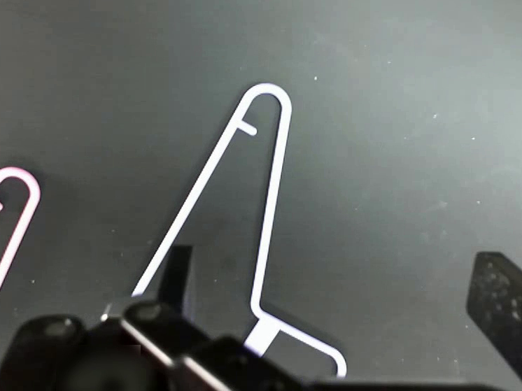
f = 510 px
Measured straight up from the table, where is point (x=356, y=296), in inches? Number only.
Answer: 0.0
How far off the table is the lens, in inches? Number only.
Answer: 15.7
